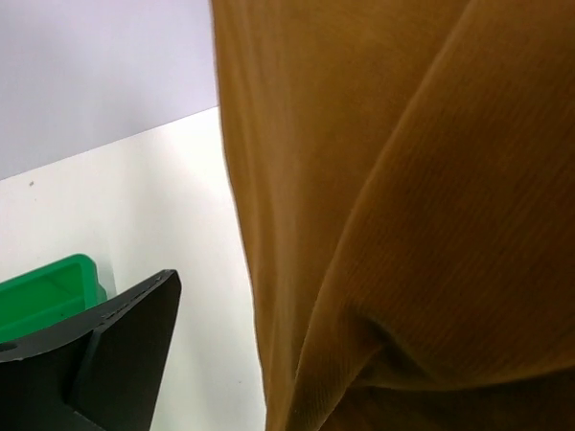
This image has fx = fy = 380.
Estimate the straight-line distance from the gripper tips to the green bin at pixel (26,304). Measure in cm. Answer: 37.3 centimeters
